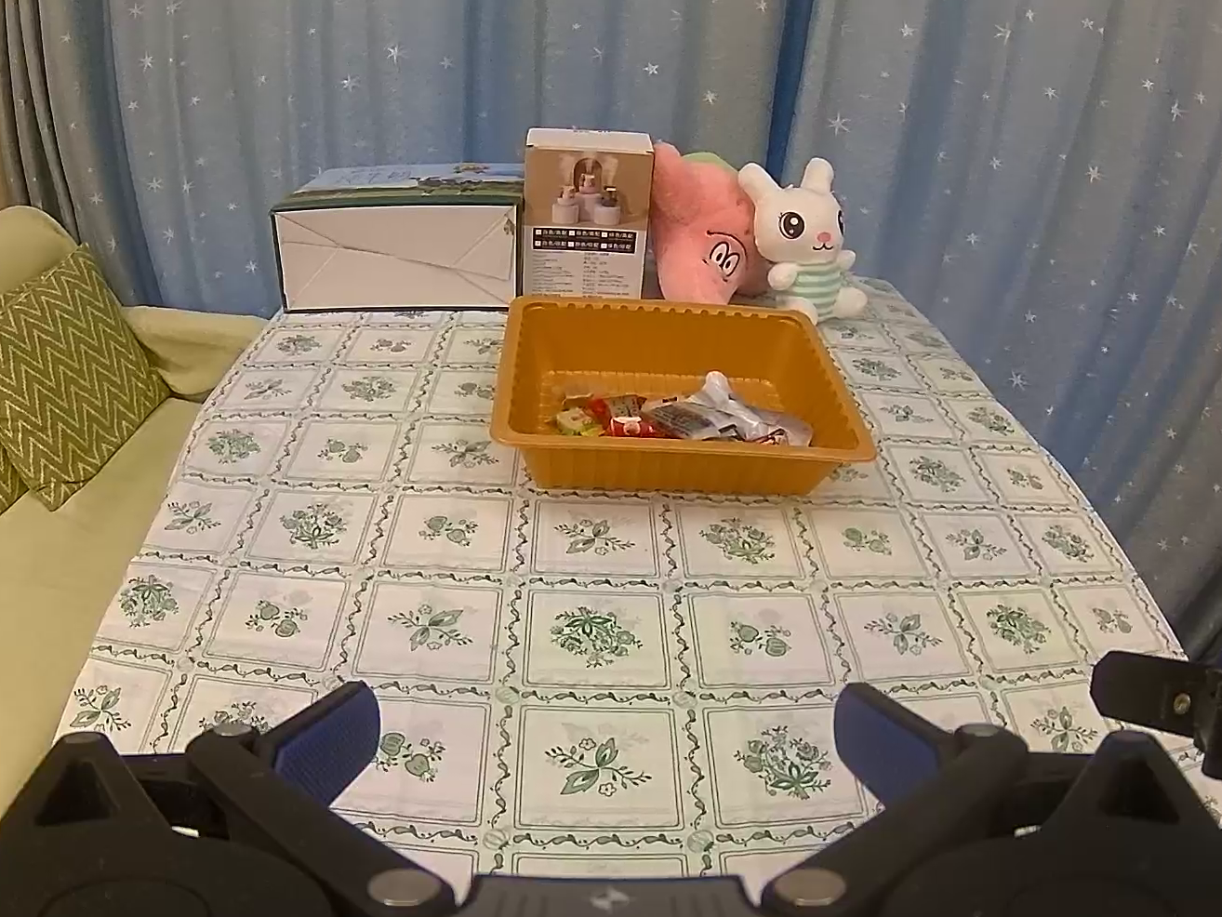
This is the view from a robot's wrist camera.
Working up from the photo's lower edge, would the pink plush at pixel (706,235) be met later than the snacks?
Yes
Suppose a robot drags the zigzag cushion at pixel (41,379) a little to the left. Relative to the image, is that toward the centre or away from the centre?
Away from the centre
